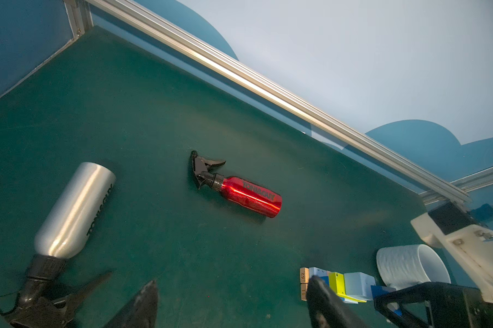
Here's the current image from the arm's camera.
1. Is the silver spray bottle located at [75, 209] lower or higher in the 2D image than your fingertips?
higher
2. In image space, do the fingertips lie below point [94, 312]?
no
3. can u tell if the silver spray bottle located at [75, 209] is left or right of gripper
left
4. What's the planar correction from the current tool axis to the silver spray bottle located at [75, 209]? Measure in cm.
left by 18.4, down by 3.9
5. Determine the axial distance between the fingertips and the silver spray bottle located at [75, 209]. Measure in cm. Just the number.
12.3
